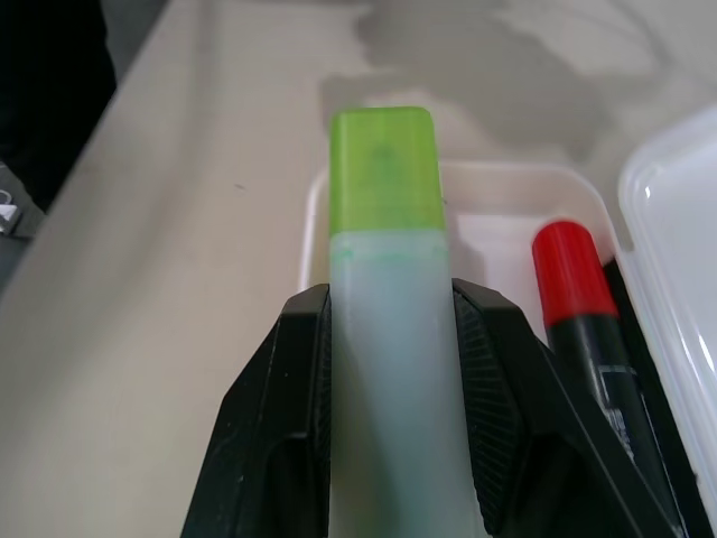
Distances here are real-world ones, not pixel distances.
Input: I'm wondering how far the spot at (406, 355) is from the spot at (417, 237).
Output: About 25 mm
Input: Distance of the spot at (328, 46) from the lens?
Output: About 223 mm
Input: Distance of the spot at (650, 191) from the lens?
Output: About 147 mm
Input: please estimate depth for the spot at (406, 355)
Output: About 83 mm
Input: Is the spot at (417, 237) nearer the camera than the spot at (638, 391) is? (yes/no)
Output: Yes
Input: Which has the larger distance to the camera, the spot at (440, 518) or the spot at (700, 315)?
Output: The spot at (700, 315)
